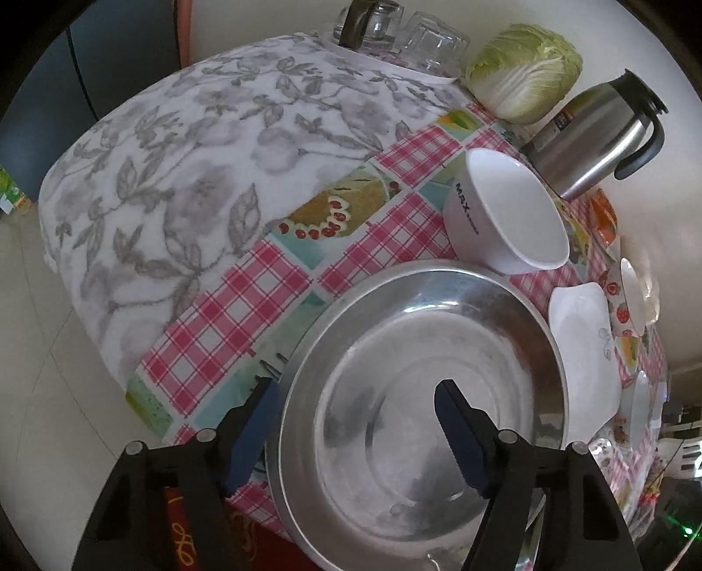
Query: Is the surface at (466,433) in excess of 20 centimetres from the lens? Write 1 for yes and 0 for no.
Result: 0
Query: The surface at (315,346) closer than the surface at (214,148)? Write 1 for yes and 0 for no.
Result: 1
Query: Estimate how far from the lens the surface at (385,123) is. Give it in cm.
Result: ~24.1 centimetres
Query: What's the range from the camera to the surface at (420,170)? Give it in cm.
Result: ~23.2 centimetres
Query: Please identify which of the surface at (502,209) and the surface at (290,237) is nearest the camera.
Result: The surface at (290,237)
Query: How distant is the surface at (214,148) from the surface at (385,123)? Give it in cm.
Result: ~17.8 centimetres
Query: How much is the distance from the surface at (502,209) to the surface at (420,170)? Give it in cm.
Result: ~9.1 centimetres
